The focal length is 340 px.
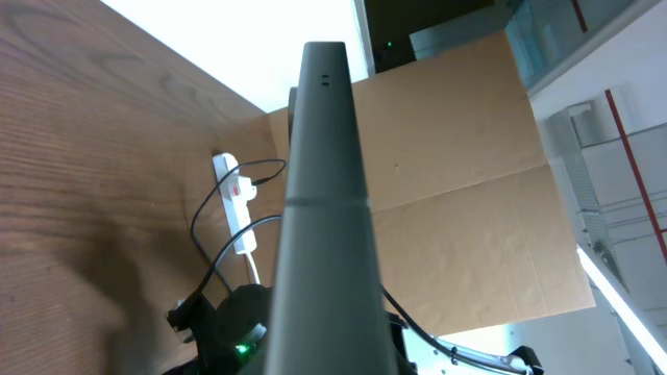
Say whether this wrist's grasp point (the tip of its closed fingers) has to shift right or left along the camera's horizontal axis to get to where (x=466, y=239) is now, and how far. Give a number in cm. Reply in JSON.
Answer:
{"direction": "right", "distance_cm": 38.1}

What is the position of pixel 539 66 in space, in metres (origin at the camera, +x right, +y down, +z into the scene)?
(2.132, -1.284, 3.525)

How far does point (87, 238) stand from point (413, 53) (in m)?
0.98

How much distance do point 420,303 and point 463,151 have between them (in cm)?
46.7

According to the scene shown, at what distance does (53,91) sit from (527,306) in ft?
3.68

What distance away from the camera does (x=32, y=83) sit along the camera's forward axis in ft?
1.15

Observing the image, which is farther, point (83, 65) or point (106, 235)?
point (83, 65)

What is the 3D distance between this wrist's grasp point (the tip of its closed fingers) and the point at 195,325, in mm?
312

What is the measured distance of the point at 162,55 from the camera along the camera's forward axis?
609 mm

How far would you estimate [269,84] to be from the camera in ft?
3.10

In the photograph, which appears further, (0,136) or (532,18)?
(532,18)

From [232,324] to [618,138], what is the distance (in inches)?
169.22

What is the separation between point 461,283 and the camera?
982mm

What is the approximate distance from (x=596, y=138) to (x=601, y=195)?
0.58 m

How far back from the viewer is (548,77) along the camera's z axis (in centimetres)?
298.2

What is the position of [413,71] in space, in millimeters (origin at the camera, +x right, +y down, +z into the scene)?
(237, -360, 1041)

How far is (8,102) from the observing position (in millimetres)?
324

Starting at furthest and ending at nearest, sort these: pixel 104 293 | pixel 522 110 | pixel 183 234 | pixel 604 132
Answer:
1. pixel 604 132
2. pixel 522 110
3. pixel 183 234
4. pixel 104 293

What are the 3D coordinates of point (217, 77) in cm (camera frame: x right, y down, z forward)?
(-28.7, -26.8, 81.5)

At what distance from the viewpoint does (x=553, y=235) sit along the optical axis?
3.114 feet

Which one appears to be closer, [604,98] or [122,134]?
[122,134]

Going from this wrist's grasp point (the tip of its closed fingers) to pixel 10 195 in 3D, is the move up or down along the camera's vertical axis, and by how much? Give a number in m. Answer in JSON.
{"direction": "up", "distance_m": 0.027}

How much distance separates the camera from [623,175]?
10.932 ft

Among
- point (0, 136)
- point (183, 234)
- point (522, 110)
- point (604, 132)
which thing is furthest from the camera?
point (604, 132)

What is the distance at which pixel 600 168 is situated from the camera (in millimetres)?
3379

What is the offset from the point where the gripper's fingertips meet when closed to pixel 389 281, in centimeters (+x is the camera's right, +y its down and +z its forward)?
(16.0, 24.7, 92.4)

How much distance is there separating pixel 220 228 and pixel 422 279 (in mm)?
624
